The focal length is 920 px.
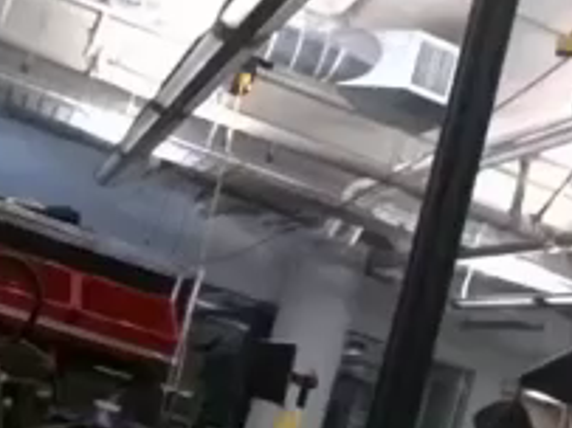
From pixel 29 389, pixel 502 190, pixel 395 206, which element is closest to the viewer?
pixel 29 389

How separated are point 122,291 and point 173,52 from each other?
1.25 meters

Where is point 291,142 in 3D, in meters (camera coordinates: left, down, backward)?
(-0.022, -0.372, -4.812)

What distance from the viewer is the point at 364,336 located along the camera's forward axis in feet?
16.39

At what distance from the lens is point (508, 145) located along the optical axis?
13.796ft

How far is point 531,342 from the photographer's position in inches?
190.43

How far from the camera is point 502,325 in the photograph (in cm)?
482.2

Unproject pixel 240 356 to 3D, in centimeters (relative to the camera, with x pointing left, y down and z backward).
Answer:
(22.0, 67.9, -432.6)

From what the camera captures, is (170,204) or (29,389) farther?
(170,204)

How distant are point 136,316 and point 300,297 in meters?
1.14

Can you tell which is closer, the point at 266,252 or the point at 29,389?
the point at 29,389

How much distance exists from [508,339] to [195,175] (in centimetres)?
189.6

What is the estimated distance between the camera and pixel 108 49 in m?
4.51

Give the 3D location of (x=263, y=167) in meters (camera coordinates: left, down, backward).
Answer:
(0.130, -0.250, -5.007)

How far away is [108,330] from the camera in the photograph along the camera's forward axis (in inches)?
157.80

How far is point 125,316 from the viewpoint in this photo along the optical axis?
408.2 cm

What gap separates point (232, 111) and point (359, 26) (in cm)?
127.4

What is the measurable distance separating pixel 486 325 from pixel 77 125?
7.855 feet

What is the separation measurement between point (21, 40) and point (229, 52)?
4.203 feet

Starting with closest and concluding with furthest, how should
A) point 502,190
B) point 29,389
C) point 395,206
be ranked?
point 29,389, point 502,190, point 395,206

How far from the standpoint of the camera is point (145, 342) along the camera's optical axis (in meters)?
4.08

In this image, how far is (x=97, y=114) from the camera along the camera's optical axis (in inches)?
189.11
